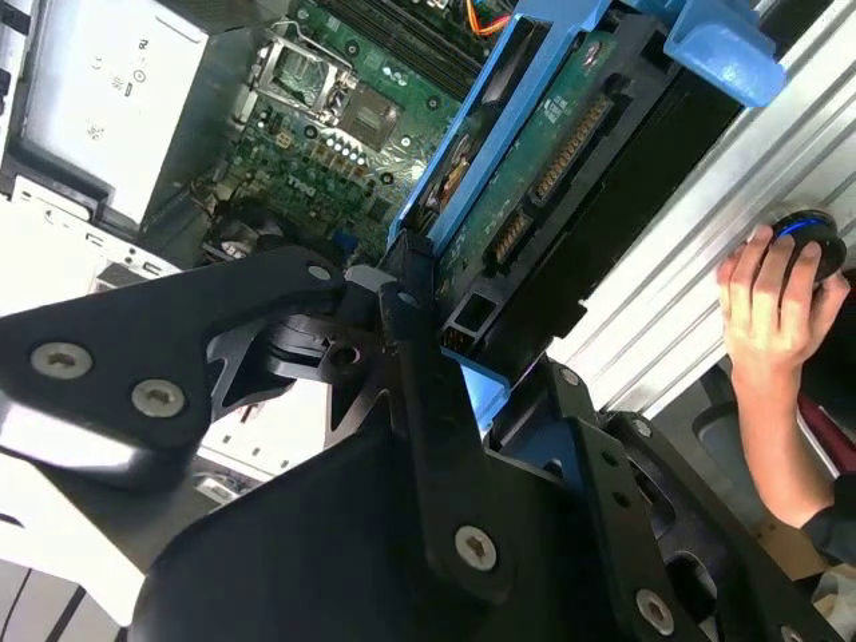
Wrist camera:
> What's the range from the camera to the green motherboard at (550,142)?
The depth is 11.0 centimeters.
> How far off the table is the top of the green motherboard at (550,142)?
Its top is 36.9 centimeters up.
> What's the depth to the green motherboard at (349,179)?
The depth is 46.6 centimeters.
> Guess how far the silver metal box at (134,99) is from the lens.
30.0 centimeters.
